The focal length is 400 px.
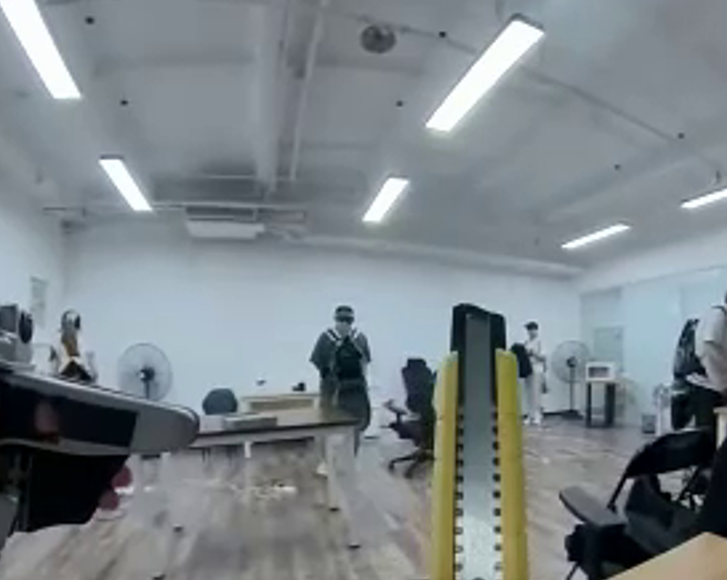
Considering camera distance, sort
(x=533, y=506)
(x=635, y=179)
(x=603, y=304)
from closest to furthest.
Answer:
1. (x=533, y=506)
2. (x=635, y=179)
3. (x=603, y=304)

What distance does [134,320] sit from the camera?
4820 mm

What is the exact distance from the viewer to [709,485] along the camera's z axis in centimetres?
46.7

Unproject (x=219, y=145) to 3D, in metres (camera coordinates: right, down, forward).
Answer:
(-1.496, -1.500, 4.292)

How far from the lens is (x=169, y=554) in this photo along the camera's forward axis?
2002 mm

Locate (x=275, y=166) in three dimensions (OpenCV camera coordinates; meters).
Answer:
(-0.970, -1.346, 4.586)

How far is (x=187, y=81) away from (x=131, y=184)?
114.2 cm

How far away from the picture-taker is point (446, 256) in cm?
583.2

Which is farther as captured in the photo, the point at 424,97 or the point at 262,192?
the point at 262,192

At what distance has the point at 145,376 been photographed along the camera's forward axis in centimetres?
440.1

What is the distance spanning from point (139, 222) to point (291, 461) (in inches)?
135.85

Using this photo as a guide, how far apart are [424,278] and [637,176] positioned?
3.173m

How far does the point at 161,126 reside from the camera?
12.692 ft

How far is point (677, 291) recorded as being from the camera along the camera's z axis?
409.3cm

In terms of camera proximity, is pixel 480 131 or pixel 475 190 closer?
pixel 480 131

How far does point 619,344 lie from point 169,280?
5.879 metres

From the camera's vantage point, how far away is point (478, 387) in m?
0.112

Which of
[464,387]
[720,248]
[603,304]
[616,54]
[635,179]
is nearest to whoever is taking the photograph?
[464,387]

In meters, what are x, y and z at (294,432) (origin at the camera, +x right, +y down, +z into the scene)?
(-0.370, 0.698, 1.989)

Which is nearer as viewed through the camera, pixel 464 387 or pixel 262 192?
pixel 464 387

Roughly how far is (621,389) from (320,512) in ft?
14.009

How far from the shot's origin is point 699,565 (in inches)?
12.67

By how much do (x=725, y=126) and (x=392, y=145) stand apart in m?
3.606
